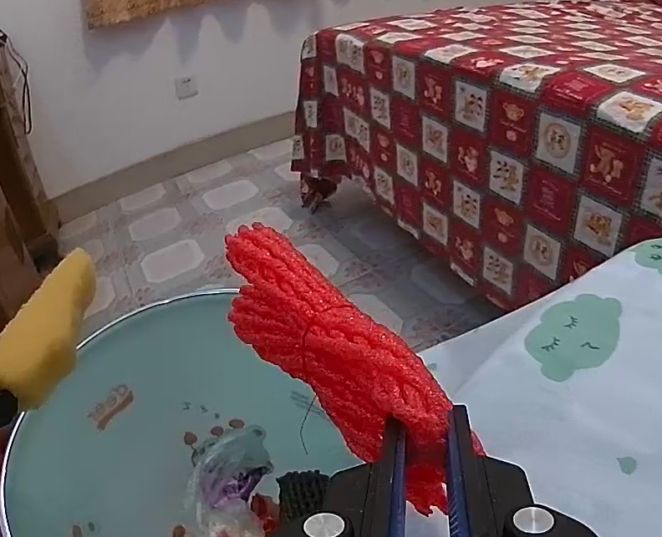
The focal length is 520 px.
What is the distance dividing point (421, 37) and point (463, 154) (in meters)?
0.299

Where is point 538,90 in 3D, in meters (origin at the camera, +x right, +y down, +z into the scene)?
(0.289, -0.261, 0.668)

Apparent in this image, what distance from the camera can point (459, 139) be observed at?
0.880 meters

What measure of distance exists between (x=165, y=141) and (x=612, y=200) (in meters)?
1.835

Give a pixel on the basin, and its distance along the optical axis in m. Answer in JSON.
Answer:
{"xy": [132, 351], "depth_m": 0.331}

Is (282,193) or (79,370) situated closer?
(79,370)

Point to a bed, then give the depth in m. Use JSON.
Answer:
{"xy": [592, 124], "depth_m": 0.597}

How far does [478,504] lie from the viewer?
0.075m

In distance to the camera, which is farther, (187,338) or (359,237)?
(359,237)

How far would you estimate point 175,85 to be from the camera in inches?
76.26

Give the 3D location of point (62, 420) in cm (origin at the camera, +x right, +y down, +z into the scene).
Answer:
(-17.7, 9.3, 29.1)

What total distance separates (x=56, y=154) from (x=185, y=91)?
1.903 feet

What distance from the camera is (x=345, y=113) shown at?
126.5 centimetres

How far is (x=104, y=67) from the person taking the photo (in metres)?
1.751

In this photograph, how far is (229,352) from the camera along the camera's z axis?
0.352 metres

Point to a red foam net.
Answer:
(333,351)

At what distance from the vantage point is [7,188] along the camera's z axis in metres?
1.448

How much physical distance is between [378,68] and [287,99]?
4.108 feet

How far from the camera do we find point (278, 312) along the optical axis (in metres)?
0.150

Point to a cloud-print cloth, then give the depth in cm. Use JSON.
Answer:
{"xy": [634, 382], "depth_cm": 20.3}

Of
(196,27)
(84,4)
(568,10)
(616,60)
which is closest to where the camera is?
(616,60)
